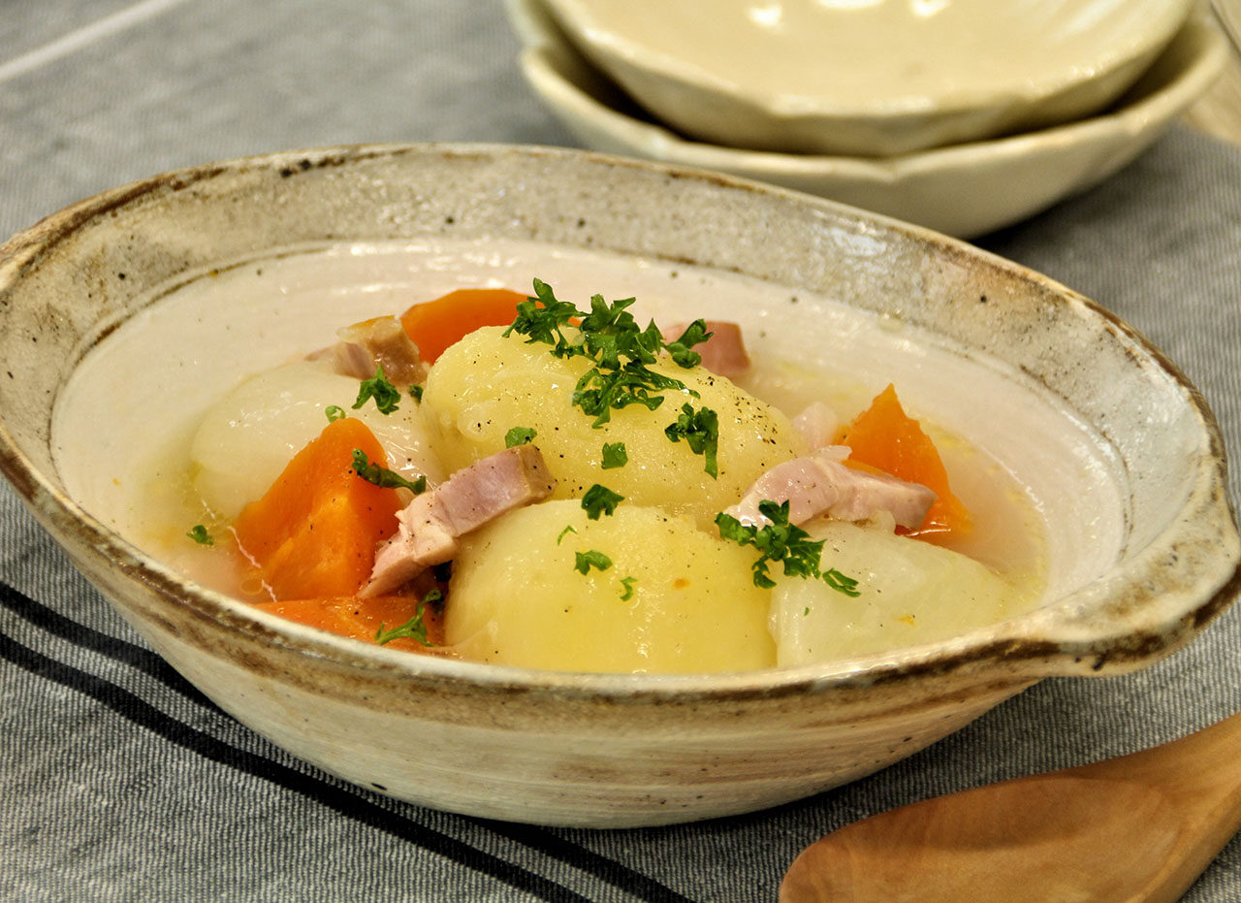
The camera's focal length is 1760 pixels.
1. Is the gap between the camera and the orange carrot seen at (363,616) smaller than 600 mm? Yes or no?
Yes.
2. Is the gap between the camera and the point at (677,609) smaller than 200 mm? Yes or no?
No.
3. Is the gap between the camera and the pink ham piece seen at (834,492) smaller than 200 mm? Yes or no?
No.
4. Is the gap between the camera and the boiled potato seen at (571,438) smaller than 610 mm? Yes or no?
Yes.
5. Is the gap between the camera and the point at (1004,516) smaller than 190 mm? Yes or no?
No.
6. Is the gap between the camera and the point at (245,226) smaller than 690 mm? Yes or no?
Yes.
